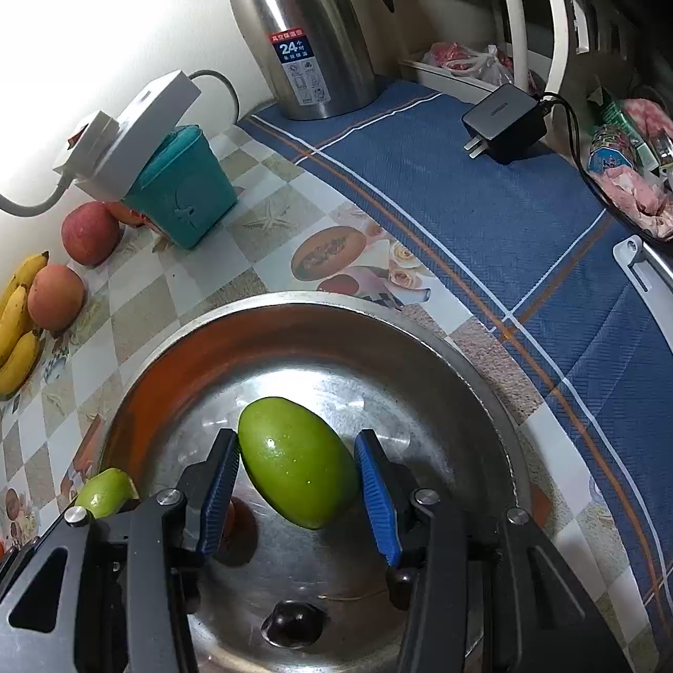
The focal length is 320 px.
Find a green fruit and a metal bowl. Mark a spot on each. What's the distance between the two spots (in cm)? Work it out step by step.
Green fruit: at (296, 461), depth: about 10.0 cm
Metal bowl: at (348, 358), depth: about 15.7 cm
Gap in the image plane: about 4.2 cm
Depth gap = 15.7 - 10.0 = 5.7 cm
Total distance = sqrt(gap in the image plane^2 + depth gap^2) = sqrt(4.2^2 + 5.7^2) = 7.1 cm
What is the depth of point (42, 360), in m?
0.293
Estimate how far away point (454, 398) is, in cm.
12.2
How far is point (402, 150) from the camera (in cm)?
21.9
